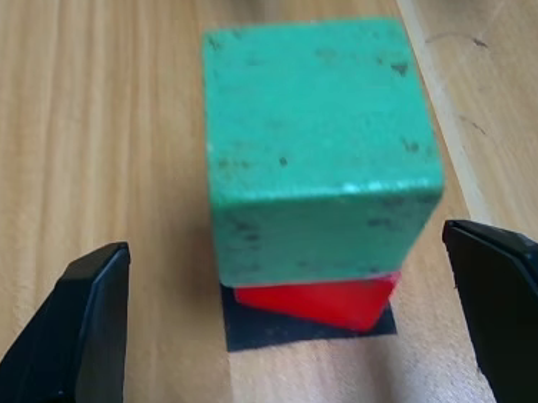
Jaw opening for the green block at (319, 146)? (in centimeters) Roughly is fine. About 4 centimeters, judging by the image.
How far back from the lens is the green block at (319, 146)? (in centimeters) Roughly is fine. The green block at (319, 146) sits about 10 centimeters away.
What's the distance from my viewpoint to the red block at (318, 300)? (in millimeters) Its depth is about 150 millimeters.
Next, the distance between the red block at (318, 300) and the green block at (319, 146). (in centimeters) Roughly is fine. Around 6 centimeters, point to point.
